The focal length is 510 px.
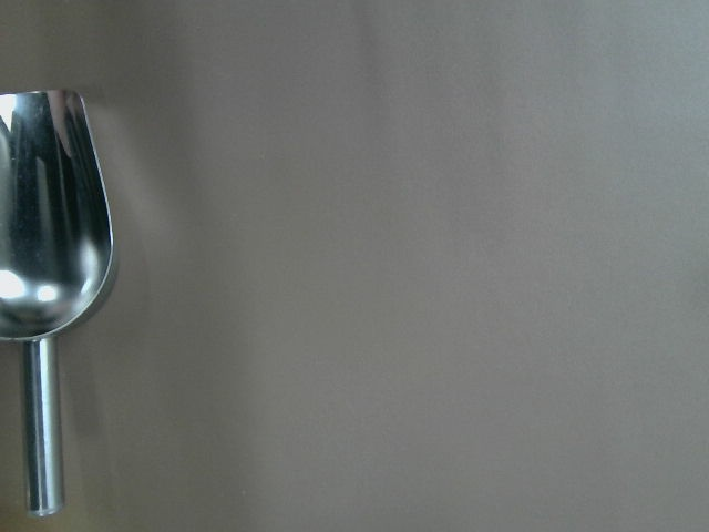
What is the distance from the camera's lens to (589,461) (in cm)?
34.3

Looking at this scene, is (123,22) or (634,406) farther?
(634,406)

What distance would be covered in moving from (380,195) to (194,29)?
152 mm

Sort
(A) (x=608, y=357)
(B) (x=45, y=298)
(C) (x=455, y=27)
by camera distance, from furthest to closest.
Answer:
1. (A) (x=608, y=357)
2. (C) (x=455, y=27)
3. (B) (x=45, y=298)

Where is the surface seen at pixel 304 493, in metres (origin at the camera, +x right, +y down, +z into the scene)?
(-0.034, 0.152, 0.339)

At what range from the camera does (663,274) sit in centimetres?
33.4

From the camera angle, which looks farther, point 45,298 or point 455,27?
point 455,27

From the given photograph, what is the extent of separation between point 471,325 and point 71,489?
28.2 centimetres

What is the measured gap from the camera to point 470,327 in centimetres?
33.3

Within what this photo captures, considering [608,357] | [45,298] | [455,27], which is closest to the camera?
[45,298]

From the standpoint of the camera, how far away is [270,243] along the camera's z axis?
32.5cm

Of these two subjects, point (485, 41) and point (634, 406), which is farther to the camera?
point (634, 406)

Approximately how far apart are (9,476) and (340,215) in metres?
0.27

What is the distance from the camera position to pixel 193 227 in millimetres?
322

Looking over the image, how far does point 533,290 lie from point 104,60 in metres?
0.30

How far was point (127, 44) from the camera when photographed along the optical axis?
31.2cm

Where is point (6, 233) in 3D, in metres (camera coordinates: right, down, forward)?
(-0.203, -0.018, 0.296)

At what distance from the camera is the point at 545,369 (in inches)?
13.26

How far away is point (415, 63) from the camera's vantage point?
1.043 ft

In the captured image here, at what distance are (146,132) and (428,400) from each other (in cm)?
24.7

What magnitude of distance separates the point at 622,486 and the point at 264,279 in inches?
10.90

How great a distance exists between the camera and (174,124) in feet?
1.04

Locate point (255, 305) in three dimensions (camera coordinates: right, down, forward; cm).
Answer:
(-6.4, 2.6, 32.8)
